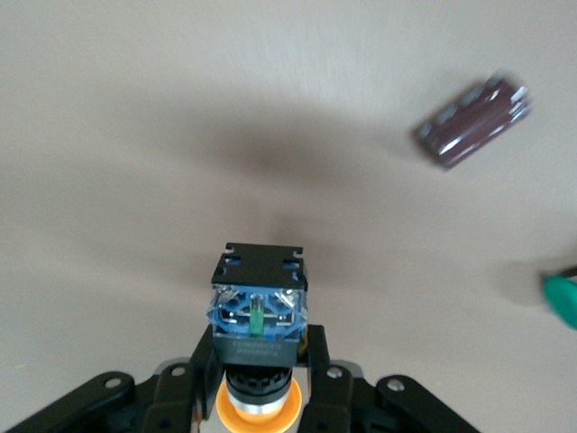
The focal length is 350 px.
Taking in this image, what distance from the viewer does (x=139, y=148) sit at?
219 mm

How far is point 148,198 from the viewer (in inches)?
9.03

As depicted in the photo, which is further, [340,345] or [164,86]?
[340,345]

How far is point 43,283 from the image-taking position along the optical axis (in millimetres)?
254

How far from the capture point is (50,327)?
0.878 feet

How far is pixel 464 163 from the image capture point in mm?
214

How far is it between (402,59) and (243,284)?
0.155 m

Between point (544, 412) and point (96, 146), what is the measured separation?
1.274 ft

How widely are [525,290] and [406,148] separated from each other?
13.5 cm

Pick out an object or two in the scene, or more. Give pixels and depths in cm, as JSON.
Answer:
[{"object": "table", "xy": [135, 135], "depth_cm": 21.6}, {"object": "yellow button", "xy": [258, 307], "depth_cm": 12.8}]

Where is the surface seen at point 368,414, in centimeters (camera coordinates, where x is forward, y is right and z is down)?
(10.5, 2.3, 6.0)

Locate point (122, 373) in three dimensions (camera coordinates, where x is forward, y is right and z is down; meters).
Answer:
(0.115, -0.056, 0.052)

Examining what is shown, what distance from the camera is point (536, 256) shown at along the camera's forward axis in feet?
0.764

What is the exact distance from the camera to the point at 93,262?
0.810 feet

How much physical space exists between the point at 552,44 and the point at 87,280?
12.97 inches

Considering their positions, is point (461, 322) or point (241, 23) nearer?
point (241, 23)

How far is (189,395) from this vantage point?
0.346 feet

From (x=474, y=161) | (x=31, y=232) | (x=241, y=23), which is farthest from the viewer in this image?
(x=31, y=232)
